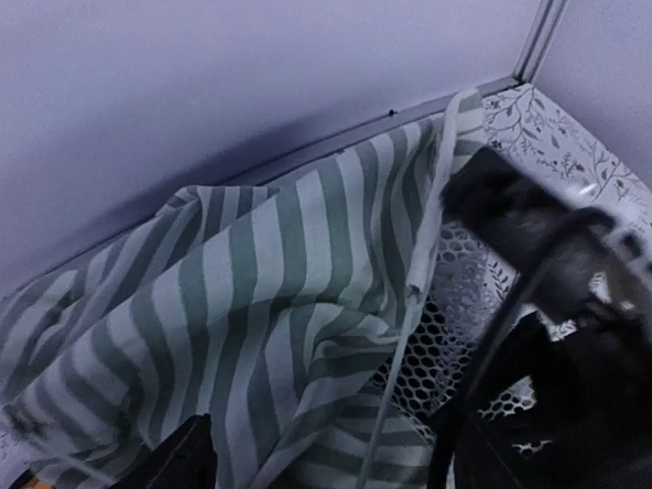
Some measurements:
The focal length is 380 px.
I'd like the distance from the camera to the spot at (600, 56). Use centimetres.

41.9 cm from the camera.

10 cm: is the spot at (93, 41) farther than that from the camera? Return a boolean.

true

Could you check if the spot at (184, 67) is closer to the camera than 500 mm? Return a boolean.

true

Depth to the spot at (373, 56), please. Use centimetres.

36.2 cm from the camera.

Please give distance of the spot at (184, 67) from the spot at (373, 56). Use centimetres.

That's roughly 20.2 cm.

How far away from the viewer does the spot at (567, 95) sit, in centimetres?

Maybe 50.3 cm.

